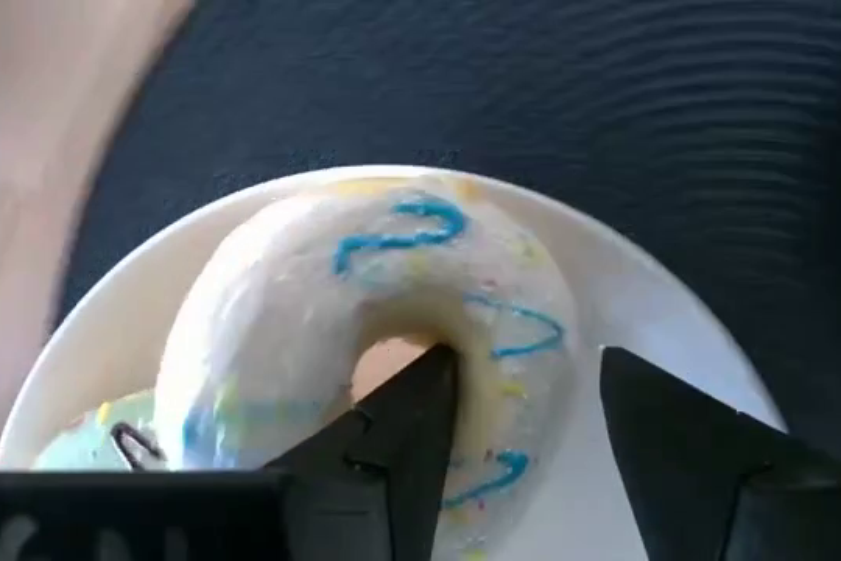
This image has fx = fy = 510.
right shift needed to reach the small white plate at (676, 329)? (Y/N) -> Y.
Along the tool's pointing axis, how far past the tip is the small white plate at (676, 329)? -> 2.0 centimeters.
